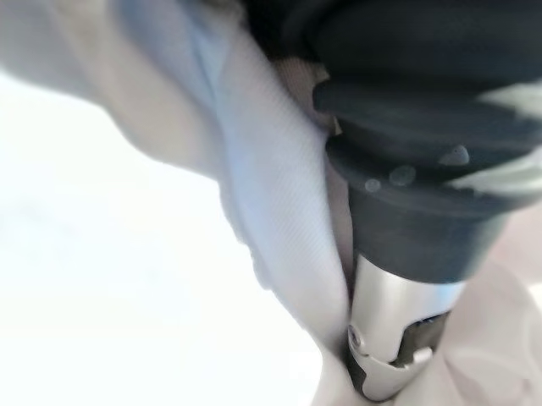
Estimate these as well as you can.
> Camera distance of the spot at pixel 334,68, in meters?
0.067 meters
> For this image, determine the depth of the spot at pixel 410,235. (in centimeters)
7.8 centimeters
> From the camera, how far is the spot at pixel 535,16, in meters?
0.062 meters
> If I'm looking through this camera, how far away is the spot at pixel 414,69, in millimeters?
55 millimeters
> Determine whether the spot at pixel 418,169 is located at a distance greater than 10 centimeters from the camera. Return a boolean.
False
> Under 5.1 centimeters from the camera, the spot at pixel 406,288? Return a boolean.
False
